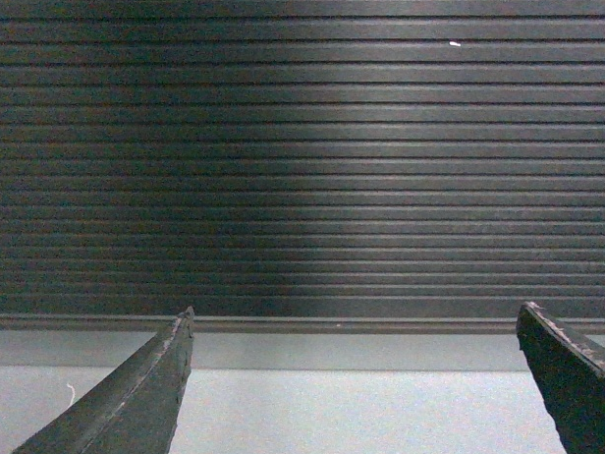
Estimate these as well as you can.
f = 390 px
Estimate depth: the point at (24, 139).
47.5 centimetres.
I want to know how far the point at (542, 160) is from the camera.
47.1 centimetres.
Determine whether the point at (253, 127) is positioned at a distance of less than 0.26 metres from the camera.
Nope.
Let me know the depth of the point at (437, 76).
42.2 centimetres.
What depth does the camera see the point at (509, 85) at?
42.8 centimetres.
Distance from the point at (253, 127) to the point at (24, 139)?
27.1 centimetres.
